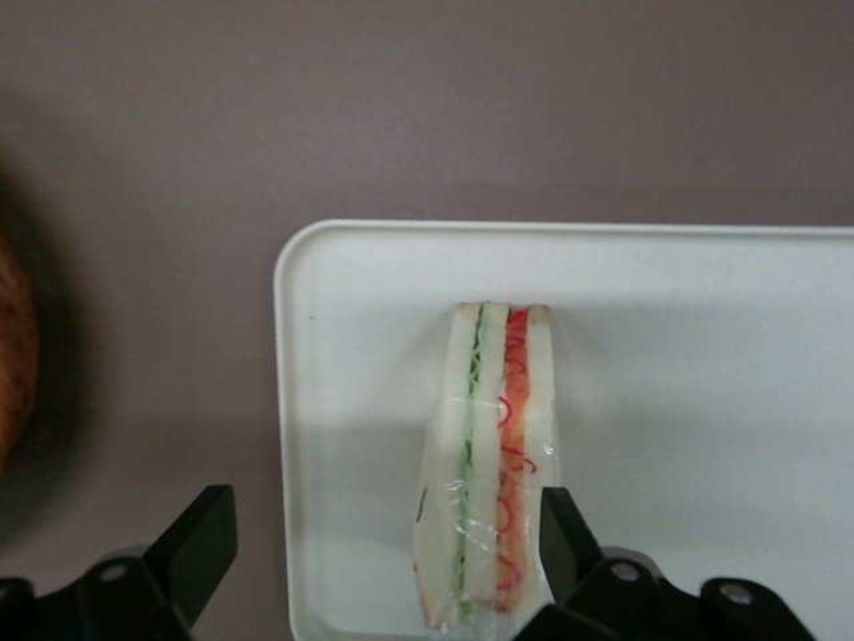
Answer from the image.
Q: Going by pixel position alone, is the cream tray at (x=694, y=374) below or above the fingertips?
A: above
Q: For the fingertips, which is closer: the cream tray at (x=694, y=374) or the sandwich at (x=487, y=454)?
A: sandwich
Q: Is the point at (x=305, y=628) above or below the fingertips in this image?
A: below
